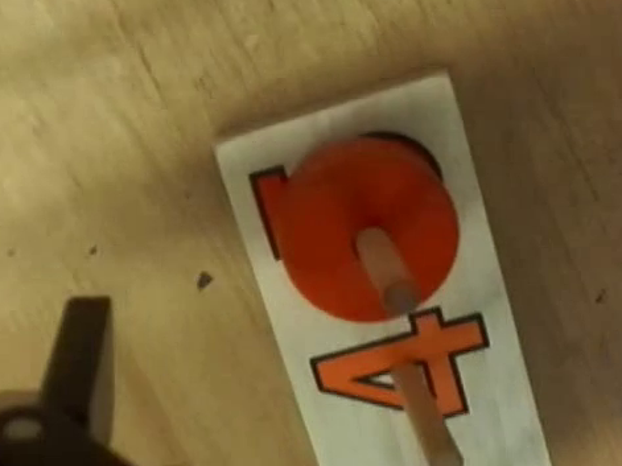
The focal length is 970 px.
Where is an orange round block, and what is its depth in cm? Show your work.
Pixel: (362, 185)
Edges: (286, 267), (445, 187)
Apparent size = √((445 − 286)² + (267 − 187)²) = 178 px
Actual size ≈ 3.8 cm
Distance = focal length × actual size ÷ apparent size = 970 × 3.8 ÷ 178 = 20.7 cm
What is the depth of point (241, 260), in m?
0.234
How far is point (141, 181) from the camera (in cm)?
22.9
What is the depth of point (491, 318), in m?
0.228
